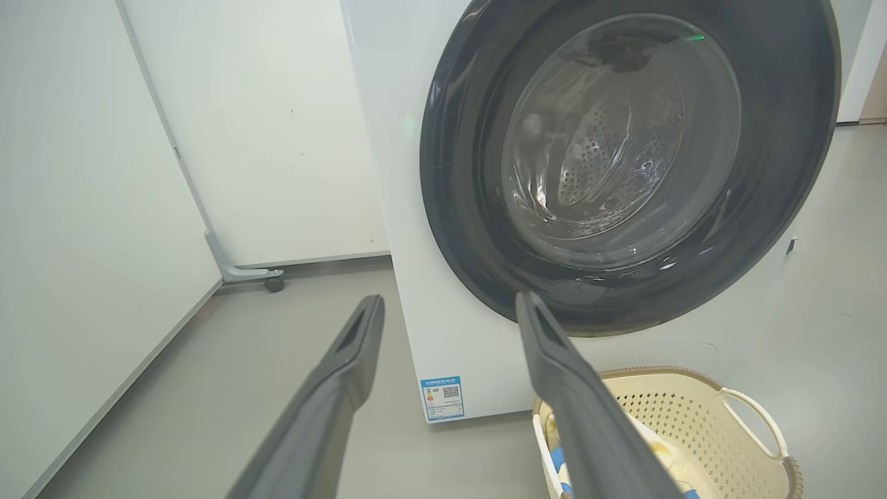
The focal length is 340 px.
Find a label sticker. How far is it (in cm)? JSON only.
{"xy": [441, 390], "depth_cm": 58.0}
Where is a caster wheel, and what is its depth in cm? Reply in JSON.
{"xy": [272, 283], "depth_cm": 117.1}
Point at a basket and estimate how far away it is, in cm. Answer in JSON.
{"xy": [675, 400], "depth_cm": 53.6}
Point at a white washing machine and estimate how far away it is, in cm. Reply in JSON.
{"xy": [601, 130], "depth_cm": 44.7}
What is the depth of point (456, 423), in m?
0.649
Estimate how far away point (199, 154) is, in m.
0.986
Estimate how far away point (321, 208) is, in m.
1.094
